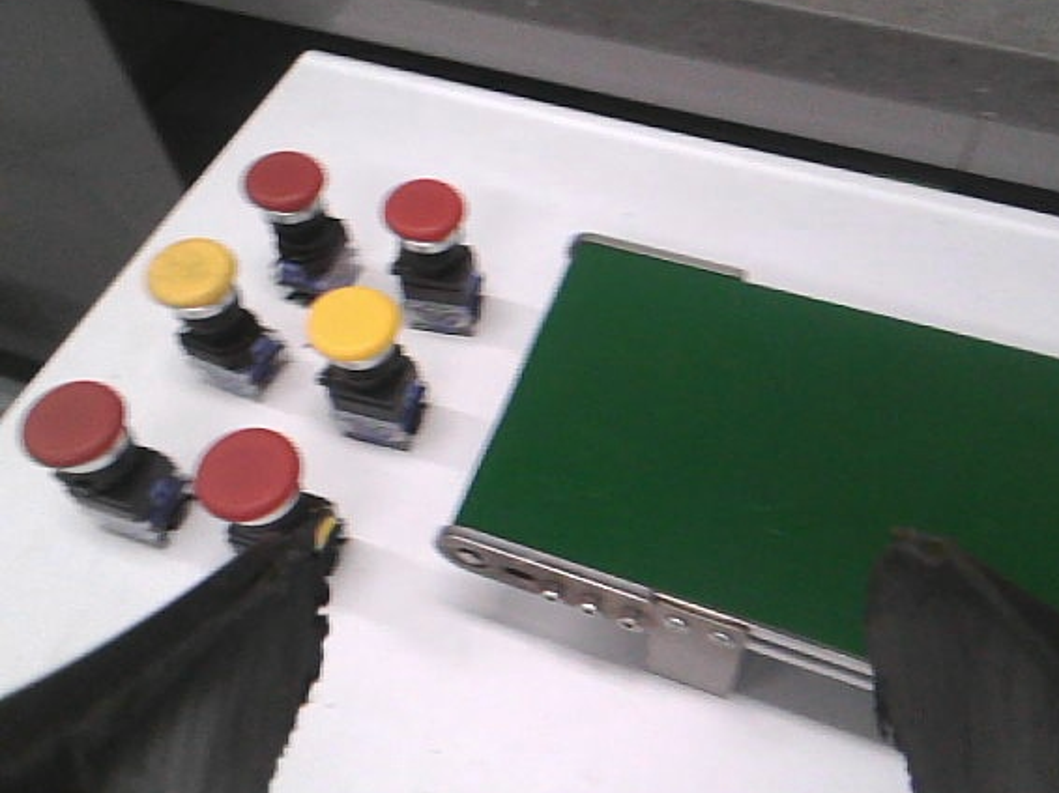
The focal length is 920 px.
In this wrist photo, which way must the red button at x=285, y=182 be shifted sideways to sit at the horizontal centre? Answer in JSON.
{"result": "right"}
Hey, can you tell me if the yellow button at x=356, y=322 is narrower than 2 cm? Answer in JSON.
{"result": false}
The yellow button at x=356, y=322 is the destination. Which way should the red-capped button at x=77, y=423 be pushed: left or right? Answer in JSON.
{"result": "right"}
With an aperture of 2.5 cm, is the gripper too narrow for the red button at x=285, y=182? Answer in JSON.
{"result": true}
To get the red button at x=285, y=182 onto the red-capped button at x=77, y=423, is the required image direction down or up? Answer in JSON.
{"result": "down"}
Image-space vertical direction needed to move the yellow button at x=356, y=322 onto the red button at x=285, y=182: up or down? Answer in JSON.
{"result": "up"}
